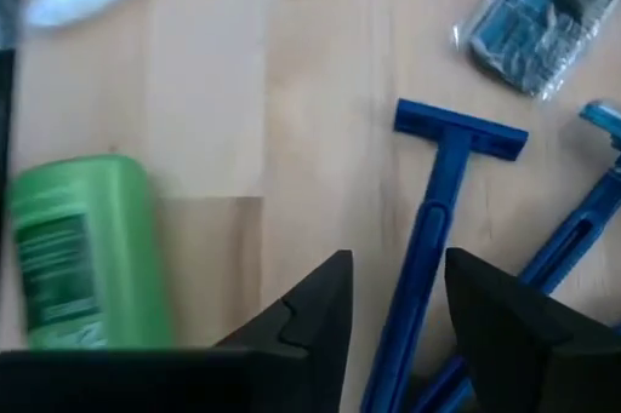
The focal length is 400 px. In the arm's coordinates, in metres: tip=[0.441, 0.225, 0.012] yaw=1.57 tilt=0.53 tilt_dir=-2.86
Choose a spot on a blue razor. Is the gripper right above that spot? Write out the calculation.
Blue razor: at (439, 221)
Spot straight below the gripper: (407, 264)
Gap right in the image ≈ 0.009 m
Gap up in the image ≈ 0.011 m
Image right, in the arm's axes = (cos(yaw), sin(yaw)) = (cos(1.57), sin(1.57)) = (0.001, 1.000)
Image up, in the arm's axes = (-sin(yaw), cos(yaw)) = (-1.000, 0.001)
Move = gap right × image right + gap up × image up = 0.009 × (0.001, 1.000) + 0.011 × (-1.000, 0.001) = (-0.011, 0.009) m
Goal = tip + move = (0.441, 0.225) + (-0.011, 0.009) = (0.430, 0.234) m
Length of the move = √((-0.011)² + 0.009²) = 0.014 m
Lined up (within 0.02 m)? 0.014 < 0.02, so yes
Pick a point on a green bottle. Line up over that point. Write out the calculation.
Green bottle: at (87, 250)
Spot straight below the gripper: (407, 264)
Gap right in the image ≈ -0.078 m
Gap up in the image ≈ 0.003 m
Image right, in the arm's axes = (cos(yaw), sin(yaw)) = (cos(1.57), sin(1.57)) = (0.001, 1.000)
Image up, in the arm's axes = (-sin(yaw), cos(yaw)) = (-1.000, 0.001)
Move = gap right × image right + gap up × image up = -0.078 × (0.001, 1.000) + 0.003 × (-1.000, 0.001) = (-0.003, -0.078) m
Goal = tip + move = (0.441, 0.225) + (-0.003, -0.078) = (0.438, 0.147) m
Length of the move = √((-0.003)² + (-0.078)²) = 0.078 m
Lined up to begin with (within 0.02 m)? 0.078 ≥ 0.02, so no
